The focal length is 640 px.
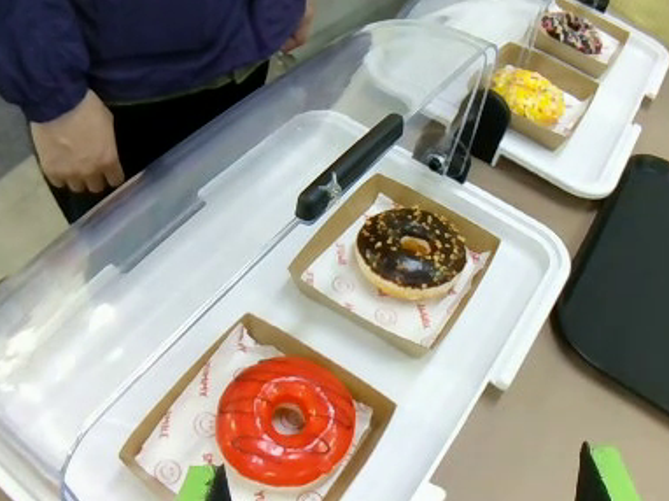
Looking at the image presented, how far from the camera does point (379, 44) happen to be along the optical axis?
0.493 m

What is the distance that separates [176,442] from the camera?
411 millimetres

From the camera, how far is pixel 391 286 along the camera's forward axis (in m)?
0.500

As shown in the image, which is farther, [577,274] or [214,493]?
[577,274]

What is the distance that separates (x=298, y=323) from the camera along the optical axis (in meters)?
0.498

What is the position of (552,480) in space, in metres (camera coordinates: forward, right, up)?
(0.439, 0.164, -0.173)

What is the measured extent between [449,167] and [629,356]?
23.7 centimetres

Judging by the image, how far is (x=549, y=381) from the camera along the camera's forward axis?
1.623 ft

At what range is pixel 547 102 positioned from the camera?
2.266ft

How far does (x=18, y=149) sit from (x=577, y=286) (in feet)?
6.000

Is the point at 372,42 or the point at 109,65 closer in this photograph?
the point at 372,42

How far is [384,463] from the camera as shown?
424 mm

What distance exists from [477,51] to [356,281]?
0.737ft

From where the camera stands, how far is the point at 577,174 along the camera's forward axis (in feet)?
2.163

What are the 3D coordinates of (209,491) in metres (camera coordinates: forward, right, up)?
(0.120, -0.026, -0.048)

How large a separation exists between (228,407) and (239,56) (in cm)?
42.6

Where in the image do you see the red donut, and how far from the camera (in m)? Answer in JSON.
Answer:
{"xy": [286, 417], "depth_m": 0.417}

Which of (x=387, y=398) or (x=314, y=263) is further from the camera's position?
(x=314, y=263)
